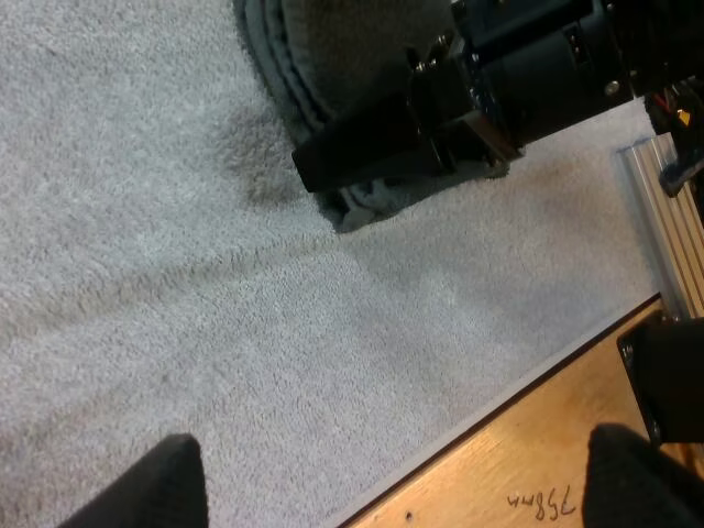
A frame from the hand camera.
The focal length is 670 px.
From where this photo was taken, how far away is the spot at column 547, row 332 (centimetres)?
47.9 centimetres
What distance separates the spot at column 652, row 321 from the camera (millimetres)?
571 millimetres
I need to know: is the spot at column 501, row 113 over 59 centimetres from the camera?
no
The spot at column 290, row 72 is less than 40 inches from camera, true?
yes
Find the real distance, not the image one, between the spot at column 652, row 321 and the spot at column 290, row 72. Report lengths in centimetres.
38.2 centimetres
